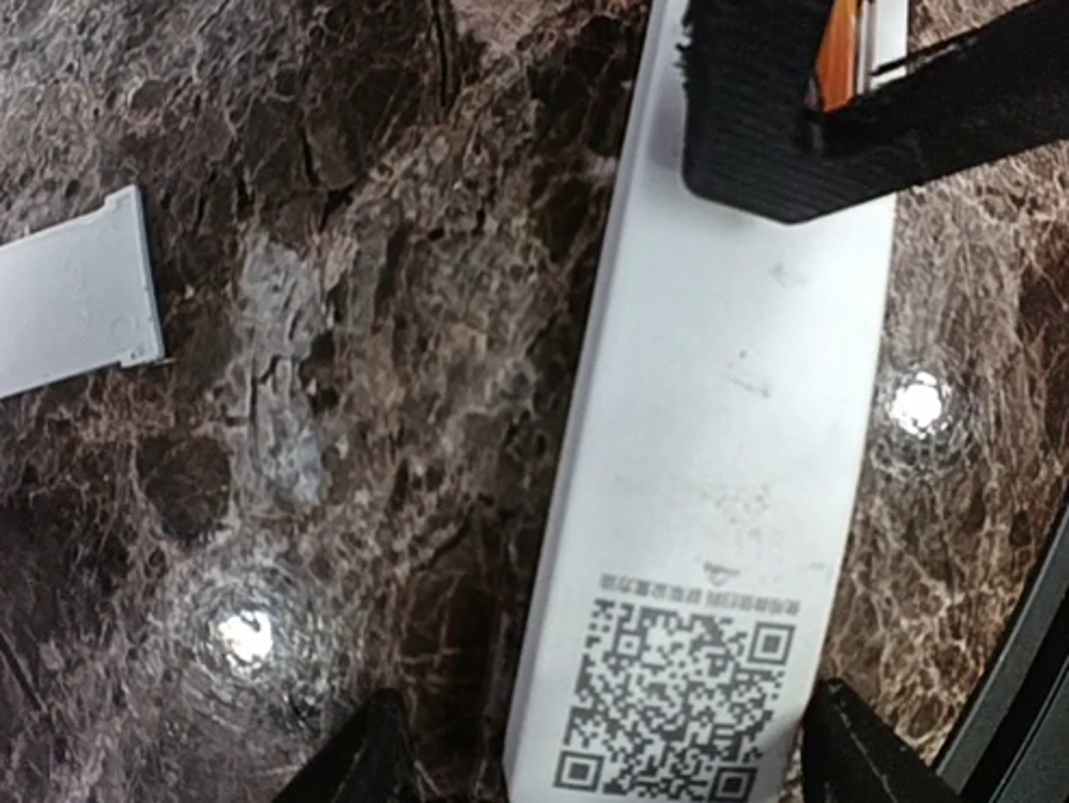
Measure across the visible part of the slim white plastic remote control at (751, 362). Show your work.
Actual size ~ 3.5 cm
Opposite edges: (589, 330), (871, 387)
Apparent size = sqrt((871 - 589)**2 + (387 - 330)**2) = 288 px
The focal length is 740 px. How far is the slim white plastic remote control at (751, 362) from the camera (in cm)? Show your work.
Depth = focal length * actual size / apparent size = 740 * 3.5 / 288 = 9.0 cm
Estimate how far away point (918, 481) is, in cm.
10.9
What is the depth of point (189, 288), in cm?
9.8
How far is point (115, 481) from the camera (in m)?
0.094
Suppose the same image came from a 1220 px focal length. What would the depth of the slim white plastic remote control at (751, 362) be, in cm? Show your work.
Depth = focal length * actual size / apparent size = 1220 * 3.5 / 288 = 14.8 cm
